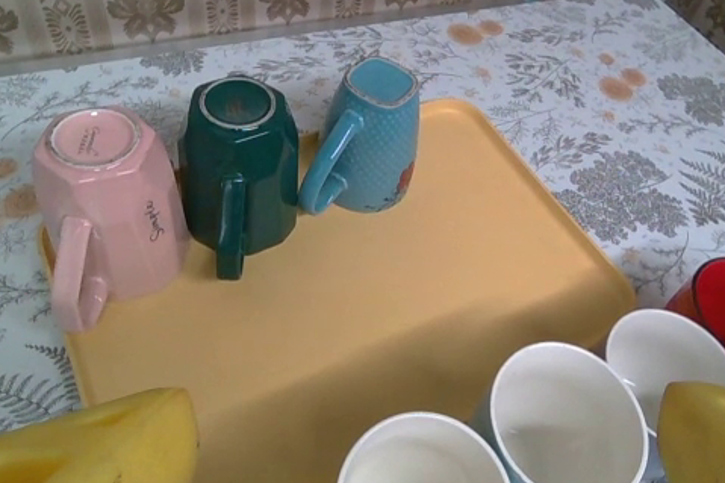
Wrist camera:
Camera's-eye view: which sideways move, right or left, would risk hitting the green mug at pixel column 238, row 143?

left

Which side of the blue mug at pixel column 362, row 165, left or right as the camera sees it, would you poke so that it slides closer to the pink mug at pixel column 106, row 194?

right

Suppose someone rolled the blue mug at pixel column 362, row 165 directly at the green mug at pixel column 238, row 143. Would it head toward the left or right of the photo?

left

